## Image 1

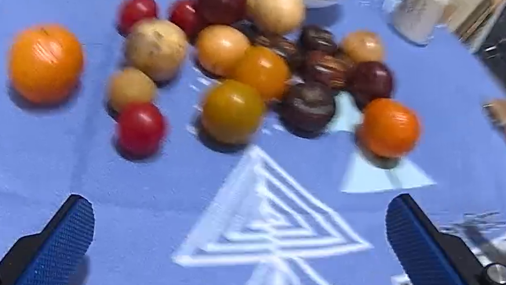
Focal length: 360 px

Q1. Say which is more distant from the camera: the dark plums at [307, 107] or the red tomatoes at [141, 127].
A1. dark plums

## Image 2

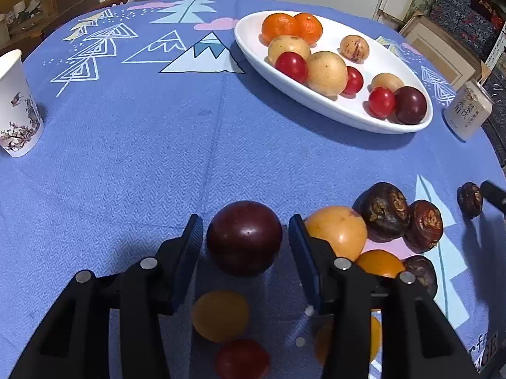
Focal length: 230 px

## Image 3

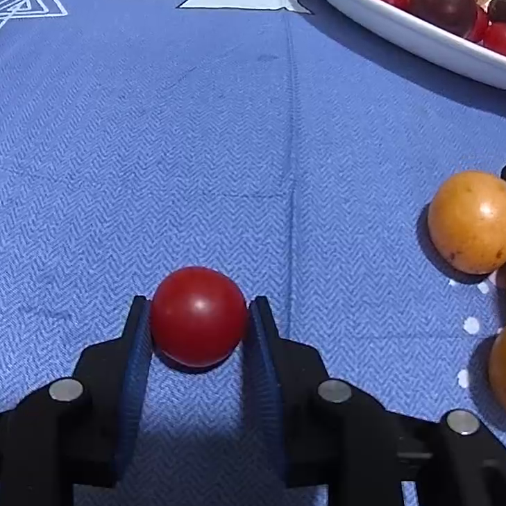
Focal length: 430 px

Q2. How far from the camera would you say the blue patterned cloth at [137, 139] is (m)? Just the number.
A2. 0.178

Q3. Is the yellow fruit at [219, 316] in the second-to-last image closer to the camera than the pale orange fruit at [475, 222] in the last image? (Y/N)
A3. Y

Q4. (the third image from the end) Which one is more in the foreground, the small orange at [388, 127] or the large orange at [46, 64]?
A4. large orange

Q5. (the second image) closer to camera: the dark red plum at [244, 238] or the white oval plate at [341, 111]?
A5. dark red plum

